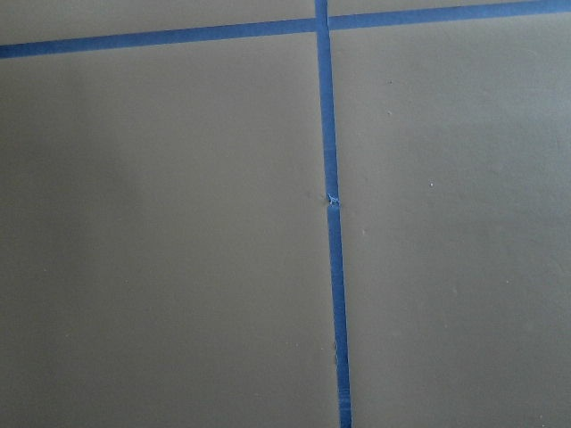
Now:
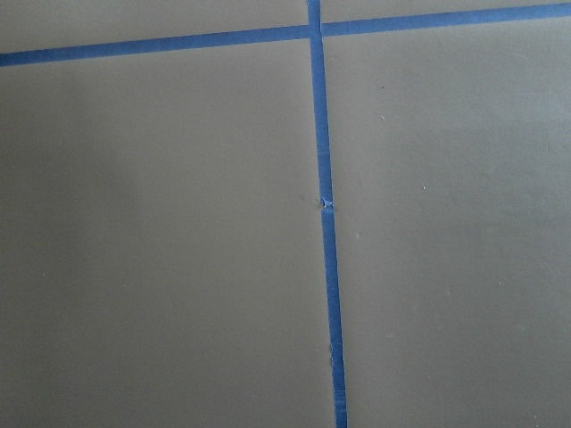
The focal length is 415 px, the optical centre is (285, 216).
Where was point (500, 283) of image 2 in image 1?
[508, 282]
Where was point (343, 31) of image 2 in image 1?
[351, 25]
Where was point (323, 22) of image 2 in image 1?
[330, 16]
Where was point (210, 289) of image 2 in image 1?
[213, 286]
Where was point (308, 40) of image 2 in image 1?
[314, 34]
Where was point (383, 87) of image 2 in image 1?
[390, 82]
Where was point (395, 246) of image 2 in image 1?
[402, 244]
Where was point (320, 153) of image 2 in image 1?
[326, 149]
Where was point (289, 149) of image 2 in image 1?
[295, 144]
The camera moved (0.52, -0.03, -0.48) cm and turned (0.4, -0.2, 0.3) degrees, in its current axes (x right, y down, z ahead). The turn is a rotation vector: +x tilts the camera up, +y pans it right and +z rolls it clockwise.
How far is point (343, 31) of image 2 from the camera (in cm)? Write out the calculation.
Match in image 1: (351, 25)
Lens distortion: small
With the camera's turn undone = (351, 25) rotated by (-0.4, 0.2, -0.3) degrees = (351, 28)
Shift in x = 351 - 343 = 8 px, too small to triangulate
Depth: about 31.8 cm
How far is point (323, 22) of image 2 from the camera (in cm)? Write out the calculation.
Match in image 1: (330, 16)
Lens distortion: small
With the camera's turn undone = (330, 16) rotated by (-0.4, 0.2, -0.3) degrees = (330, 19)
Shift in x = 330 - 323 = 7 px, too small to triangulate
Depth: about 31.8 cm
